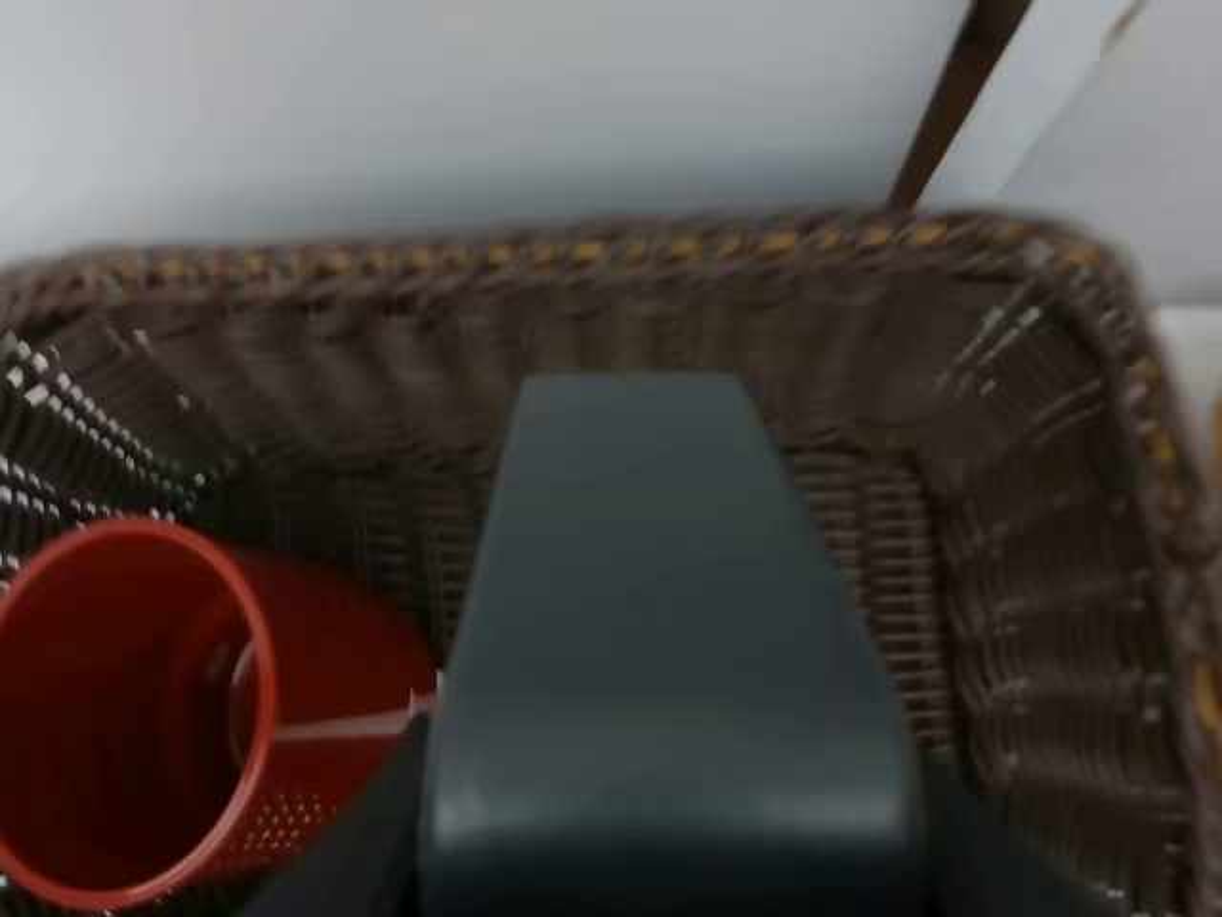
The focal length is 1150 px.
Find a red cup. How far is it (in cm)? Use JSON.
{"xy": [205, 696], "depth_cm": 32.5}
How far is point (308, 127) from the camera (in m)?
0.32
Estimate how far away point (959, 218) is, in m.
0.27
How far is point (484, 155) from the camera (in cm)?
33.8
